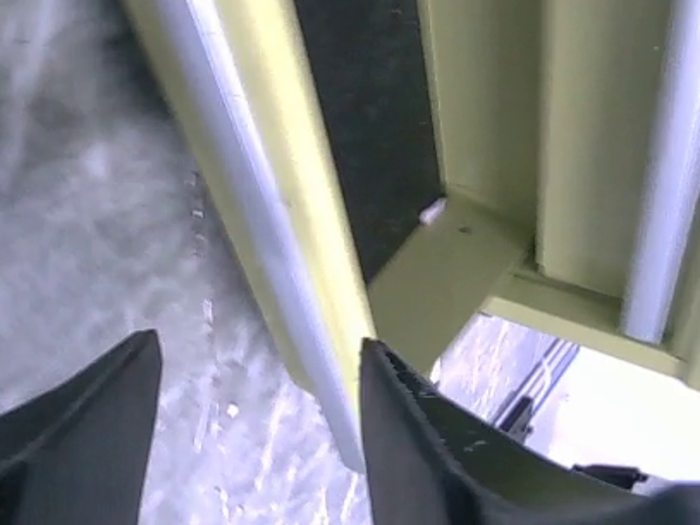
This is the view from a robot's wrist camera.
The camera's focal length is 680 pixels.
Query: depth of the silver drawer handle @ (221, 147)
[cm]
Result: 16.4 centimetres
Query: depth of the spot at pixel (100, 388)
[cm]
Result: 10.3 centimetres
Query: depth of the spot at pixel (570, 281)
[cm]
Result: 30.4 centimetres
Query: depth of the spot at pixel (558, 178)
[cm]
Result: 27.0 centimetres
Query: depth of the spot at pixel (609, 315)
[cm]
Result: 29.1 centimetres
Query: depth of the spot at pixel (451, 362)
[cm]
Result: 50.3 centimetres
